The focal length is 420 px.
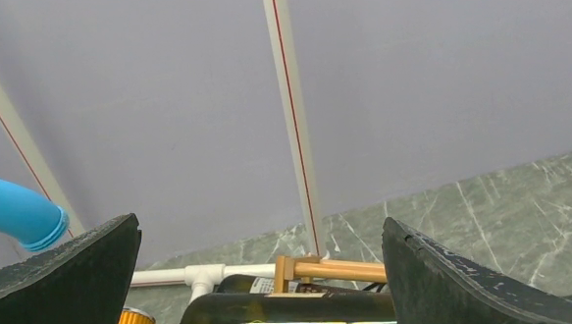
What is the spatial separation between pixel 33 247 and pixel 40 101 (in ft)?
1.77

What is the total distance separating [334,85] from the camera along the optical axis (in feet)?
2.27

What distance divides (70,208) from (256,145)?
31.0 centimetres

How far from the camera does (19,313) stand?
0.08m

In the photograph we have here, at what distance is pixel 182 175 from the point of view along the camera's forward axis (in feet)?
2.35

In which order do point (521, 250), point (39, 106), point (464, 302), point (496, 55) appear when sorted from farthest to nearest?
1. point (496, 55)
2. point (521, 250)
3. point (39, 106)
4. point (464, 302)

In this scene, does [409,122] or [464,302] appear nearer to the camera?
[464,302]

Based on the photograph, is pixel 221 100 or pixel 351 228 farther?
pixel 351 228

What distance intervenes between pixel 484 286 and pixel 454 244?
2.168 ft

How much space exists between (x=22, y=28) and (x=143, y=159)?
0.812ft

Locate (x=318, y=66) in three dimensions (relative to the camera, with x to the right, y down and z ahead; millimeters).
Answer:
(50, -149, 670)

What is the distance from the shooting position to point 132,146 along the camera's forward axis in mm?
675

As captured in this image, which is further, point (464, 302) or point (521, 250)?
point (521, 250)

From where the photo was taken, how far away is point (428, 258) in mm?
105

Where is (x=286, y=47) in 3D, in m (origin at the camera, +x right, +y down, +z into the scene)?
(0.000, -0.126, 0.473)

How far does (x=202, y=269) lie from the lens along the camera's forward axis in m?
0.69

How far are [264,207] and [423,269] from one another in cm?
67.6

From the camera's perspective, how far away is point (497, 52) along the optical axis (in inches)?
28.34

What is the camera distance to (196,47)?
62.2 cm

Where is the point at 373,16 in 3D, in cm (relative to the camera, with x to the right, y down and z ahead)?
(13.2, -22.0, 65.0)

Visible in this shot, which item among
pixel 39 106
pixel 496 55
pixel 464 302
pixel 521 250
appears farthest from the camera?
pixel 496 55

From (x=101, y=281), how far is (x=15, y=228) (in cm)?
6.2

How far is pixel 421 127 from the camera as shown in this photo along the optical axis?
761 millimetres
